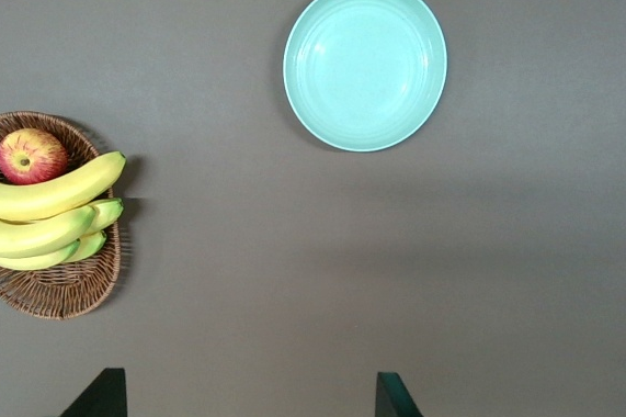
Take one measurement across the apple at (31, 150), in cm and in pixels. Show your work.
Physical size ≈ 6.5 cm
Edge pixels: (31, 128), (31, 183)
Size in the image = 183 − 128 = 55 px
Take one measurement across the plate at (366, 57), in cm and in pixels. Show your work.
Physical size ≈ 19.8 cm
Edge pixels: (283, 65), (446, 65)
Size in the image = 446 − 283 = 163 px
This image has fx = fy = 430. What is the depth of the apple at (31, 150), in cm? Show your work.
Depth = focal length × physical size / size in the image = 430 × 6.5 / 55 = 50.8 cm
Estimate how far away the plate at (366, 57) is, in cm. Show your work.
Depth = focal length × physical size / size in the image = 430 × 19.8 / 163 = 52.2 cm
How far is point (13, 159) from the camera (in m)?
0.499
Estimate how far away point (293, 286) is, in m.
0.605
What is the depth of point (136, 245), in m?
0.595
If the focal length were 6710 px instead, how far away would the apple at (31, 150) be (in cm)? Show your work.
Depth = focal length × physical size / size in the image = 6710 × 6.5 / 55 = 793.0 cm
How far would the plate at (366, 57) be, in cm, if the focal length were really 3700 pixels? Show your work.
Depth = focal length × physical size / size in the image = 3700 × 19.8 / 163 = 449.4 cm
